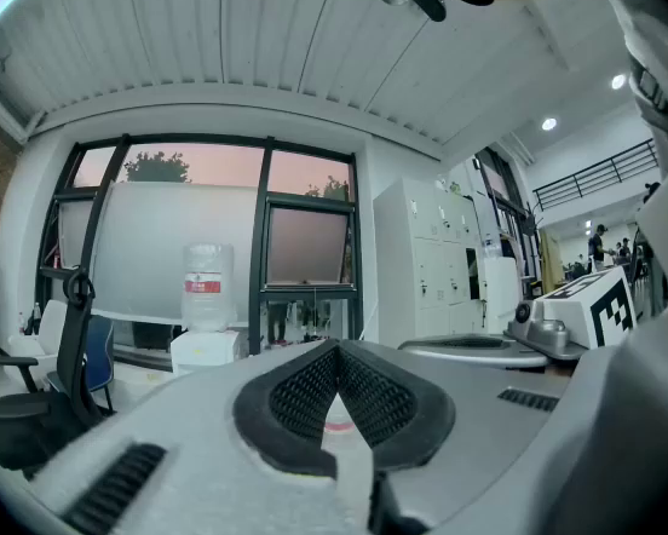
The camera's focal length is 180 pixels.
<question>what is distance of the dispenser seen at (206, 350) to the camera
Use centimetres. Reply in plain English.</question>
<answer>The dispenser seen at (206, 350) is at a depth of 71.3 centimetres.</answer>
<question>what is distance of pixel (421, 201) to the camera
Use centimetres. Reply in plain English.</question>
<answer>Pixel (421, 201) is at a depth of 119.1 centimetres.</answer>
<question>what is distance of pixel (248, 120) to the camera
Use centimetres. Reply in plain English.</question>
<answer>Pixel (248, 120) is at a depth of 131.2 centimetres.</answer>
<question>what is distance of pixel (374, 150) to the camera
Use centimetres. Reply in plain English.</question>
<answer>Pixel (374, 150) is at a depth of 167.0 centimetres.</answer>
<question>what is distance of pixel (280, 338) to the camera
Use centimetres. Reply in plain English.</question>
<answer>Pixel (280, 338) is at a depth of 162.1 centimetres.</answer>
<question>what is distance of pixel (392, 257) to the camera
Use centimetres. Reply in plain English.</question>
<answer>Pixel (392, 257) is at a depth of 128.7 centimetres.</answer>
